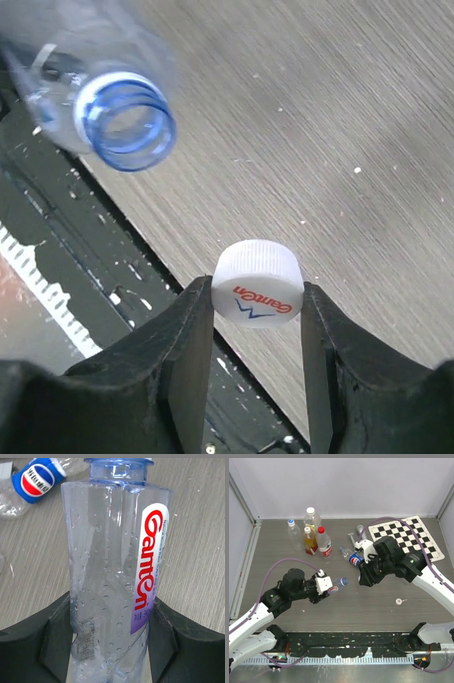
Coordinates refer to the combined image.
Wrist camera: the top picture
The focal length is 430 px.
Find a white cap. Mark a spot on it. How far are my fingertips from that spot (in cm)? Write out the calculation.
Where the fingertips would meet: at (257, 288), depth ≈ 14.9 cm
White cap: at (258, 283), depth ≈ 13.0 cm
Ahead = object depth - fingertip depth = 13.0 - 14.9 = -1.9 cm
Right of the fingertips ≈ 0.1 cm
Down from the fingertips ≈ -0.3 cm
Total distance = √(ahead² + right² + down²) = √((-1.9)² + 0.1² + (-0.3)²) = 1.9 cm
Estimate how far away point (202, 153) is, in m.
0.376
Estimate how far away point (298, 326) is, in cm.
38.5
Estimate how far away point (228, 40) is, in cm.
35.3
